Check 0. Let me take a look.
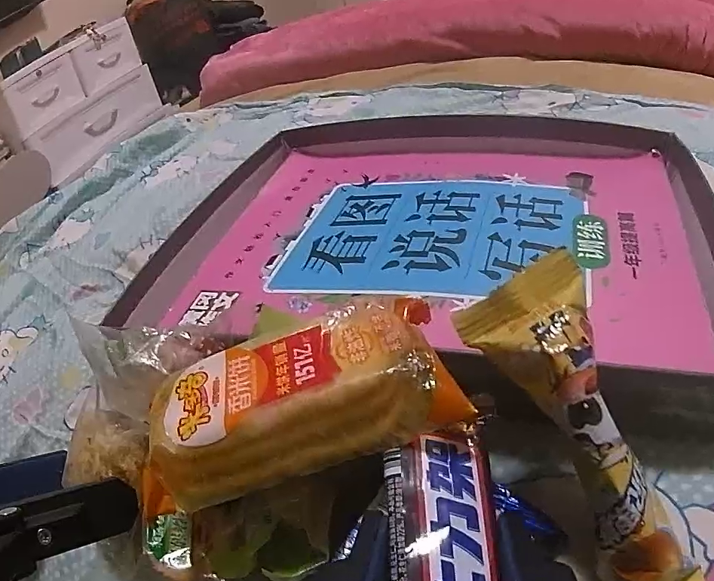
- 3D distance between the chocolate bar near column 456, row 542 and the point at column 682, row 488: 9.2 cm
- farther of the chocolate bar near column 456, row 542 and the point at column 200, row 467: The point at column 200, row 467
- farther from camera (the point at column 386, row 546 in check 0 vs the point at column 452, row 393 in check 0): The point at column 452, row 393 in check 0
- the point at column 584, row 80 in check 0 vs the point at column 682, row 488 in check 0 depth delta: 32.4 cm
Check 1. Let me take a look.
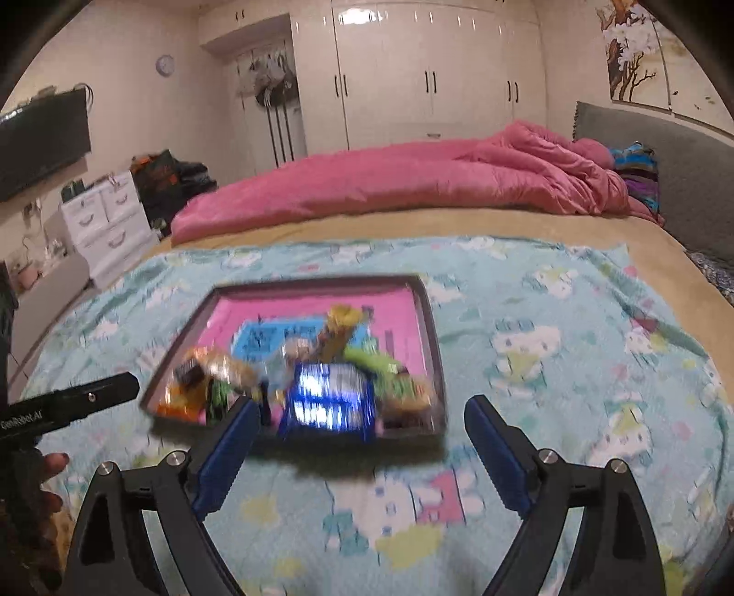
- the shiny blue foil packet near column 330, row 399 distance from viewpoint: 19.7 cm
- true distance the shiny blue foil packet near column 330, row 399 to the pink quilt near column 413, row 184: 61.6 cm
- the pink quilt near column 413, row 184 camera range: 64.1 cm
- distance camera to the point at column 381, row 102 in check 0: 46.8 cm
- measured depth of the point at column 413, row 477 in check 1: 19.7 cm
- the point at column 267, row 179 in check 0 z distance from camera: 35.6 cm
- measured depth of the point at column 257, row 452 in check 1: 22.1 cm
